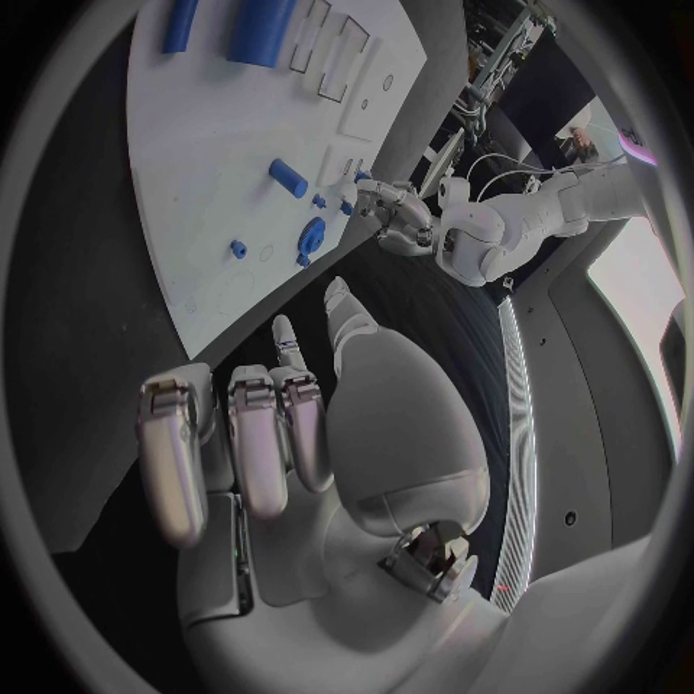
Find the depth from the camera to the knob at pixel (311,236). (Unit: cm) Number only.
30.7
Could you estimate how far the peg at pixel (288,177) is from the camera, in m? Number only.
0.143
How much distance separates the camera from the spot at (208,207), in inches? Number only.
4.7
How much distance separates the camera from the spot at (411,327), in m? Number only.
1.130
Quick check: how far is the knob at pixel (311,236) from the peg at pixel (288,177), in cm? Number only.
16.6
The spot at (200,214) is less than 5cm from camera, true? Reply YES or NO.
NO
